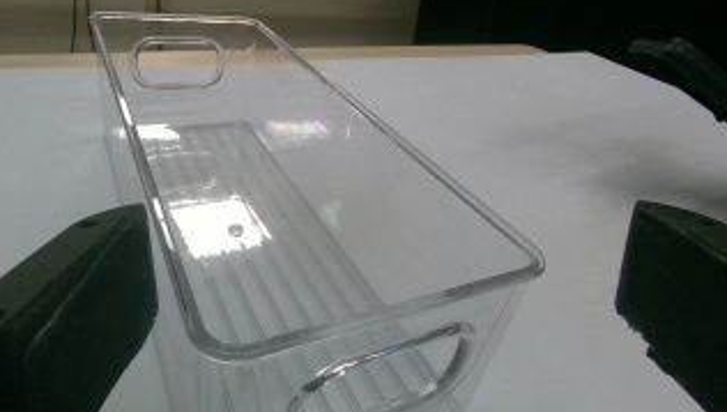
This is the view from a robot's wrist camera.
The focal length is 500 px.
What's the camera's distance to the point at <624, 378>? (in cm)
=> 21.5 cm from the camera.
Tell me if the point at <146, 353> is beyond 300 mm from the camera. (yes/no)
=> No
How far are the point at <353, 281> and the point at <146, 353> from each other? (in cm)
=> Around 9.3 cm.
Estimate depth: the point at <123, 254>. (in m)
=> 0.079 m from the camera.
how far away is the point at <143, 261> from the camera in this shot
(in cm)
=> Depth: 8.6 cm.
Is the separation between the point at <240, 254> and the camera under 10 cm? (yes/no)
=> No
